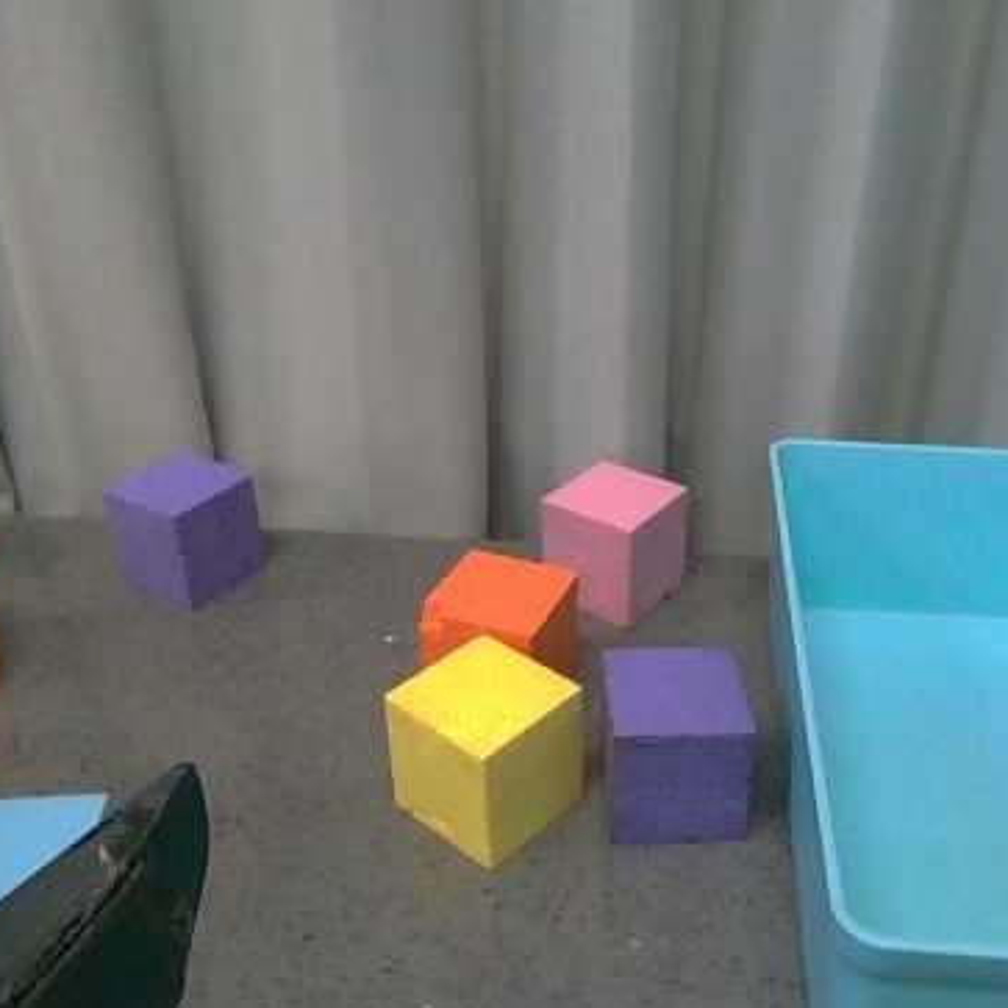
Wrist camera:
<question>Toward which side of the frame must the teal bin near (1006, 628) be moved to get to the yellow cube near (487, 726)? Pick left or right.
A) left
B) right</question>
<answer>A)</answer>
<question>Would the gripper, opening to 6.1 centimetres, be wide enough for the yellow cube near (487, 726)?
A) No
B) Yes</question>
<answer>A)</answer>
